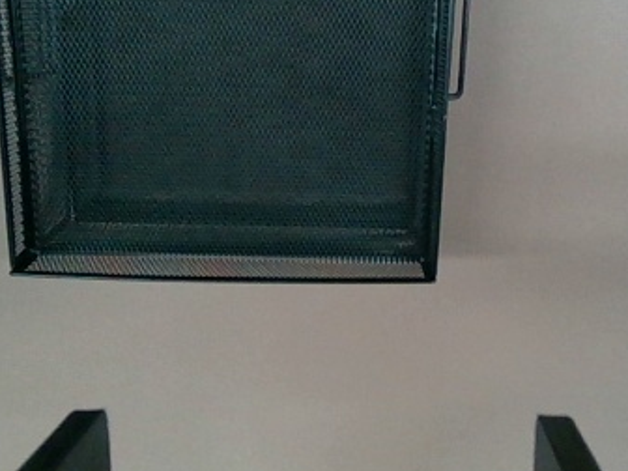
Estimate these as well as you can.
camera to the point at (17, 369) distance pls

62.3 cm

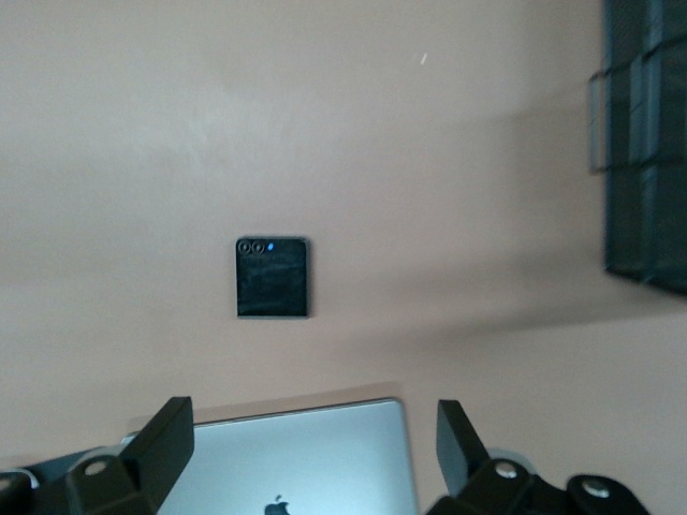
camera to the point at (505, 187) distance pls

41.0 cm

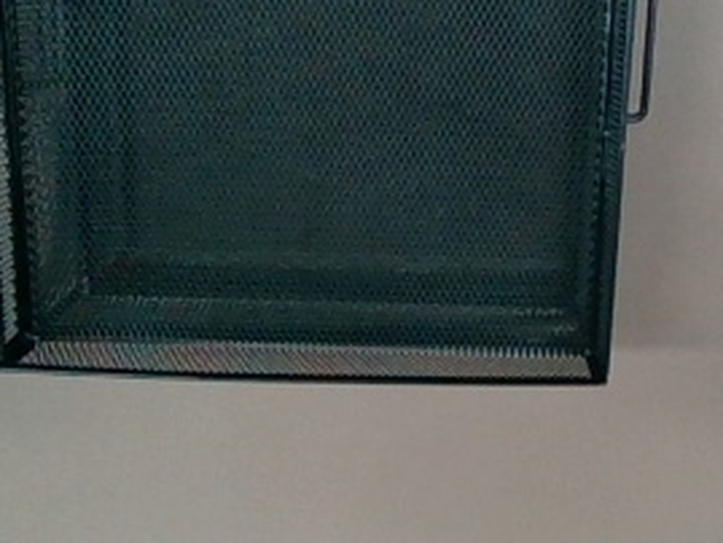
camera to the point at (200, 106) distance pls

51.0 cm

